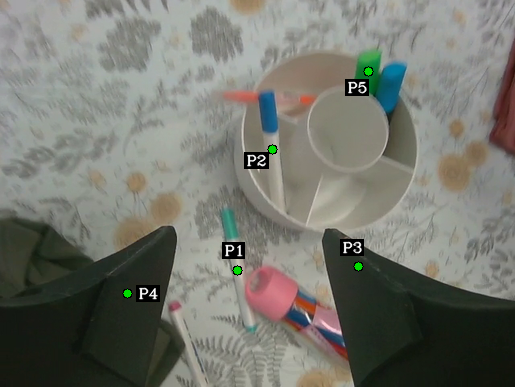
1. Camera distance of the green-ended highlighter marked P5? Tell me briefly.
Its depth is about 0.243 m.
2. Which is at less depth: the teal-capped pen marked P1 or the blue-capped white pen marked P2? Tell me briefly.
It's the blue-capped white pen.
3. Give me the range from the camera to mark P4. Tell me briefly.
It's about 0.095 m away.
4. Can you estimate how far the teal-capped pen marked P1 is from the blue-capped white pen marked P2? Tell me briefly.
It's about 0.131 m.
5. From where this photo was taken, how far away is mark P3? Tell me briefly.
Mark P3 sits about 0.102 m away.
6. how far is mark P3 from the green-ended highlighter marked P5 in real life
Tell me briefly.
Roughly 0.192 m in a straight line.
